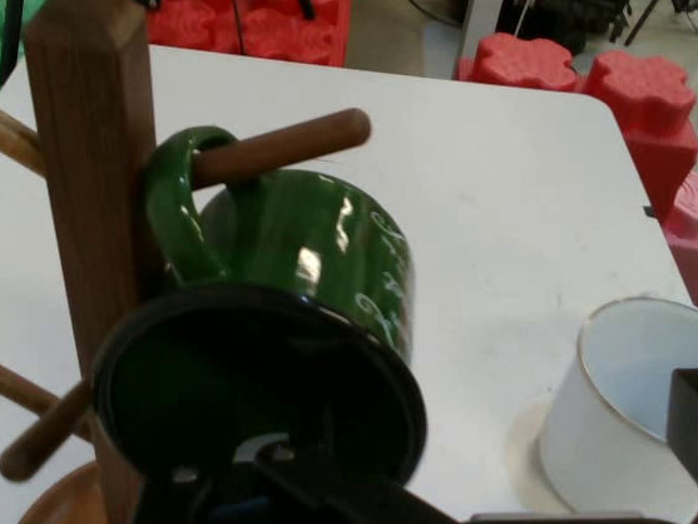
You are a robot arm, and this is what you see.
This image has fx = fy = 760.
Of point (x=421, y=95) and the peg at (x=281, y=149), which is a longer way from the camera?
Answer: point (x=421, y=95)
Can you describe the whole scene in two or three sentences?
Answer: A shiny green mug with a dark rim hangs by its handle from a peg on a brown wooden stand, with dark gripper parts visible at the bottom edge. A white mug or cup stands to the right on a white table. Red plastic pieces with bumpy, flower-shaped tops are beyond the table's edge.
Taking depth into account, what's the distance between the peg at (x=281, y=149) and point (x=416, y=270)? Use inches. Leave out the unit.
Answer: 16.3
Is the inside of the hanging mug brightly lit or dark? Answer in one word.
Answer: Dark
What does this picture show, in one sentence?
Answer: It shows a green mug hanging on a wooden rack over a white table, with a white cup nearby and red plastic objects in the background.
